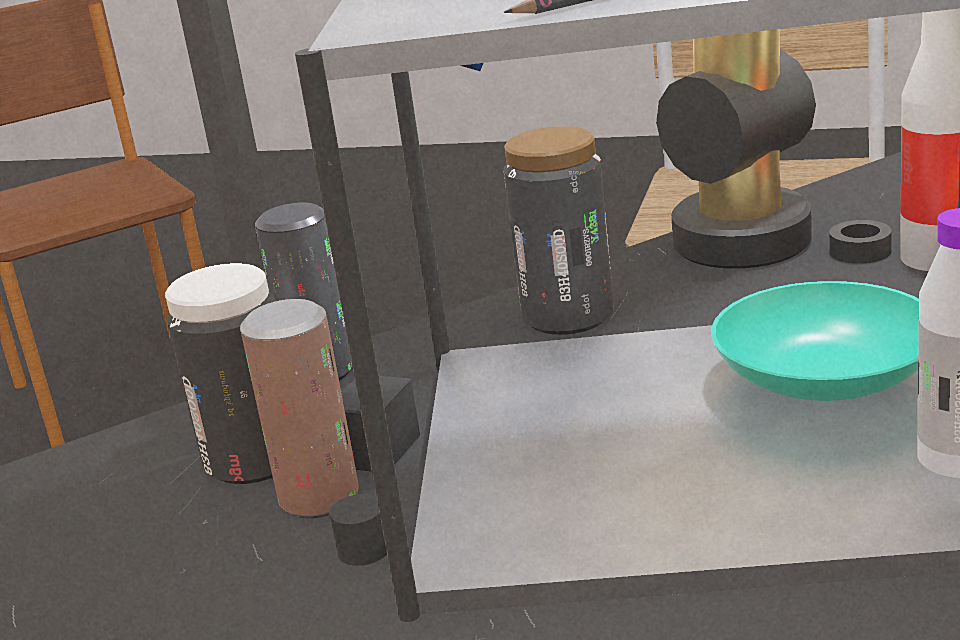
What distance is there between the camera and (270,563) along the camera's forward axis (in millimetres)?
819

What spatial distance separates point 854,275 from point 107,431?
602mm

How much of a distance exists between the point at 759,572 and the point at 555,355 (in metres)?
0.30

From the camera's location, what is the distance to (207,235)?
156.02 inches

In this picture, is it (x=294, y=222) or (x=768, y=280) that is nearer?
(x=294, y=222)

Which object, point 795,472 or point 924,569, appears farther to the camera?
point 795,472

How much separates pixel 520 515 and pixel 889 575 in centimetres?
21.3

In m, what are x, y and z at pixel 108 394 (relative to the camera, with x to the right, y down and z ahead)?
(-0.846, 0.170, 3.060)

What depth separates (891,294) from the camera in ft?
3.08

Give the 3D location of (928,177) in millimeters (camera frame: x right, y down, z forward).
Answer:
(350, -111, 1049)

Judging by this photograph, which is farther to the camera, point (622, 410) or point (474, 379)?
point (474, 379)

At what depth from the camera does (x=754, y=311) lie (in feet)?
3.15

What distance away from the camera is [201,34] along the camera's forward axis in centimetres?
234.7

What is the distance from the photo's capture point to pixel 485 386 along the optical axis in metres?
0.96

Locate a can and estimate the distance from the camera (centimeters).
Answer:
[300,406], 82.2 centimeters

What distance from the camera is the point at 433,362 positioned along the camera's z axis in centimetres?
104.3

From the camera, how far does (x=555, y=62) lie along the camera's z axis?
4.28m

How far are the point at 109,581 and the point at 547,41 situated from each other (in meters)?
0.44
